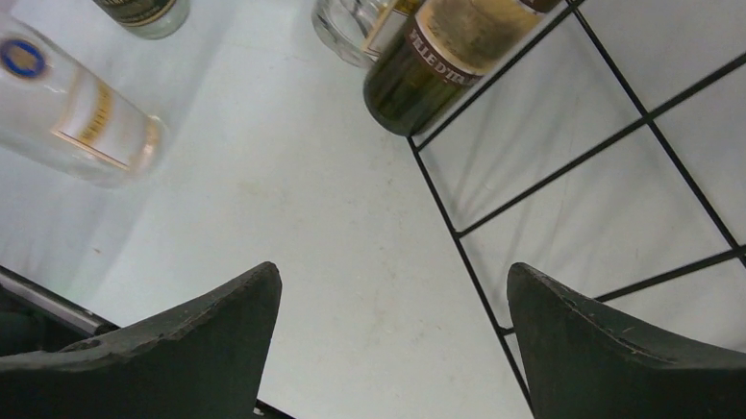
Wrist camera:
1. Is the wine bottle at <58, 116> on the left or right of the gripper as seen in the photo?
Left.
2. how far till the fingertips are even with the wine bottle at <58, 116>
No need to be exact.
18 cm.
